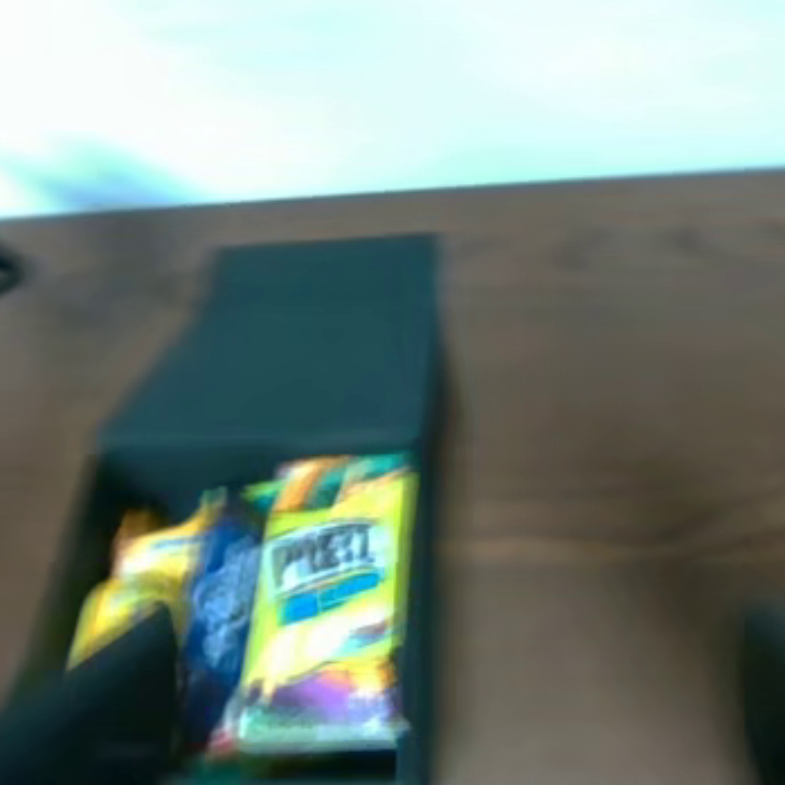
Operator: If the robot was trying to centre the blue packet located at [223, 581], did its aim overshoot to the left?
Robot: No.
Operator: Where would you grab the blue packet located at [223, 581], its right or left side, to pull it out toward the nearest side edge of the image?
Robot: Left.
